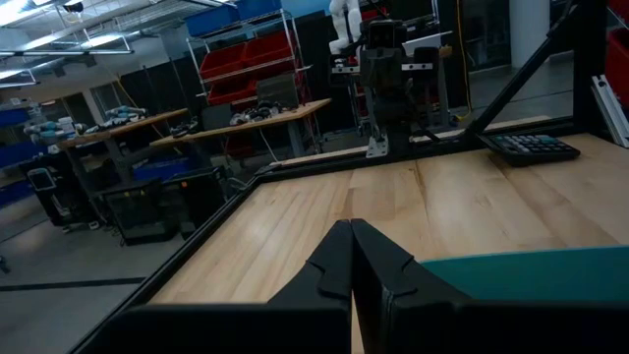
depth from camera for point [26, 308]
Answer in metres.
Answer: ~2.189 metres
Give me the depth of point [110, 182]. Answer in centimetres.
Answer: ~337.1 centimetres
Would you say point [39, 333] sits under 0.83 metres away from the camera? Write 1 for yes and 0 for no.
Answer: 0
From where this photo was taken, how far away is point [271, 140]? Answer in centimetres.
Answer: ~325.3 centimetres
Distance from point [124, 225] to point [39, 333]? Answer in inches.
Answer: ~42.1 inches
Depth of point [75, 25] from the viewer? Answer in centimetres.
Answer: ~445.1 centimetres
